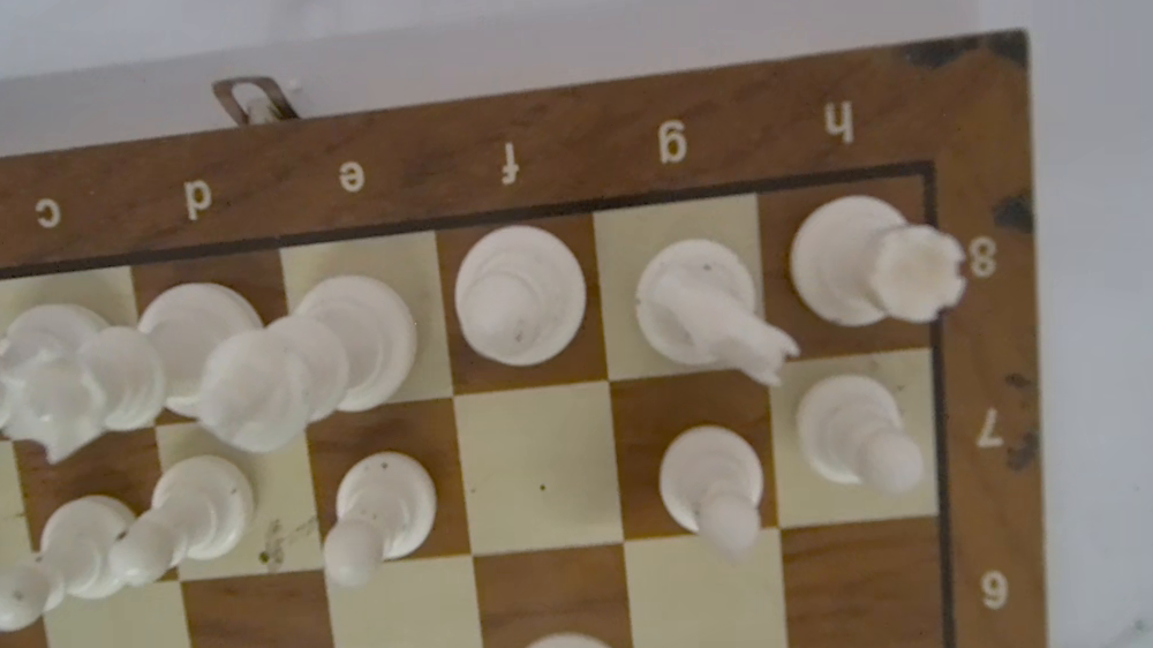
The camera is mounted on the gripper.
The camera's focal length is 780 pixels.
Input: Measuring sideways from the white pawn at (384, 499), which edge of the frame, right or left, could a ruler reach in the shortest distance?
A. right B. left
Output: B
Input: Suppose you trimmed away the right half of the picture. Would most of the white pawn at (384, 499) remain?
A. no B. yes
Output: B
